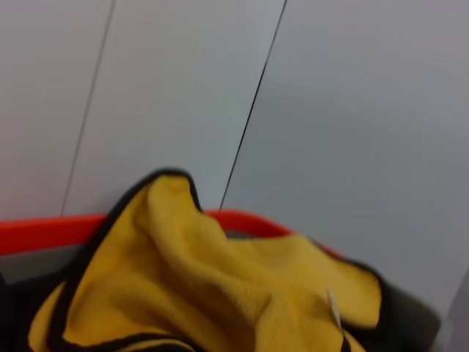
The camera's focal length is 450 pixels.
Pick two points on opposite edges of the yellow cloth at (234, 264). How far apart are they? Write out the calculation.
True size ≈ 25.2 cm
Edges: (92, 259), (366, 270)
Size in pixels = √((366 - 92)² + (270 - 259)²) = 274 px
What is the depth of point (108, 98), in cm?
42.2
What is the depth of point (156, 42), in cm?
46.1
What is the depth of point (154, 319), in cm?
31.7
